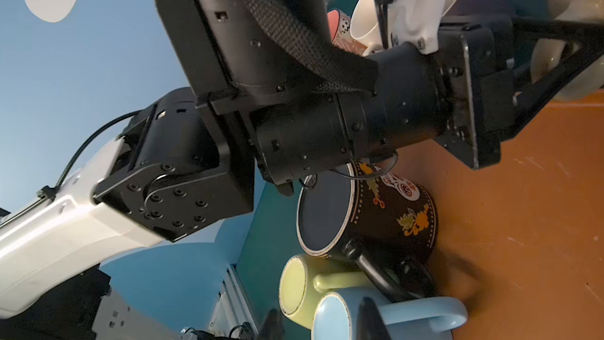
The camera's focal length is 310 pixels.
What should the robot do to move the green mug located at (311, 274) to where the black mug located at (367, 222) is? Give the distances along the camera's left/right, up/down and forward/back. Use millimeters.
50 mm to the right, then 58 mm up, then 34 mm back
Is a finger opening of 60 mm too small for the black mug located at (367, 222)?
yes
